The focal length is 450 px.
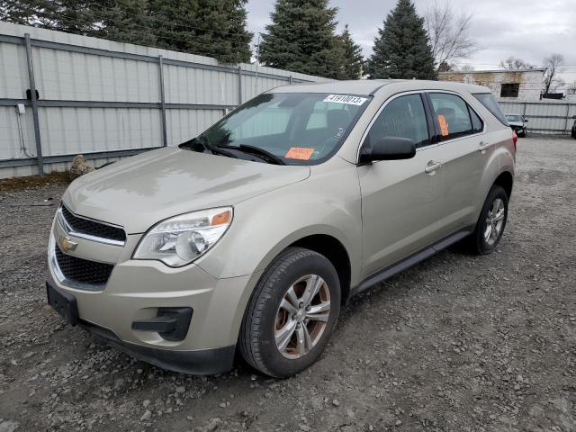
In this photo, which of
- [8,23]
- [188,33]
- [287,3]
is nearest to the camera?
[8,23]

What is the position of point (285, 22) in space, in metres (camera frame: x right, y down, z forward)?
(-0.13, -11.33, 26.33)

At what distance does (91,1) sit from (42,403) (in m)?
23.8

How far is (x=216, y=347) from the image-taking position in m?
2.24

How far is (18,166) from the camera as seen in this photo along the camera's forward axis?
301 inches

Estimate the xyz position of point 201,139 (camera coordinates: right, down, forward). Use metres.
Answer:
(-0.70, -0.61, 3.62)

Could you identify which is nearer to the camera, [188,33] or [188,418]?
[188,418]

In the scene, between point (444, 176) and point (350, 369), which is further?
point (444, 176)

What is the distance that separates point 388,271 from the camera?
333cm

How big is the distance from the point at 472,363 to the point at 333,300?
38.6 inches

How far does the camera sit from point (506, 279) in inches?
165

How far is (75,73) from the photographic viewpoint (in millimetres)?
8258

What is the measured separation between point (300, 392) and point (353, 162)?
144cm

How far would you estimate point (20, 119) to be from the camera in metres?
7.52

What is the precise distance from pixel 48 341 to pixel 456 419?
2569 millimetres

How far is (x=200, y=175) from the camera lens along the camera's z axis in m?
2.68

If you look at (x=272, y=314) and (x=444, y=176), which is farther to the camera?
(x=444, y=176)

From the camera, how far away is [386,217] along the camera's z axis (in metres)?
3.11

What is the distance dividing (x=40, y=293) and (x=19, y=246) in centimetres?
144

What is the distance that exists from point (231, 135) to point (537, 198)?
669cm

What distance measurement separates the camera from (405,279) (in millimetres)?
4121

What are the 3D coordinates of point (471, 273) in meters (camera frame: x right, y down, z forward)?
(1.76, 0.55, 4.32)

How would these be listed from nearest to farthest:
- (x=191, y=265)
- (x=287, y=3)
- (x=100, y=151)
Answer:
1. (x=191, y=265)
2. (x=100, y=151)
3. (x=287, y=3)
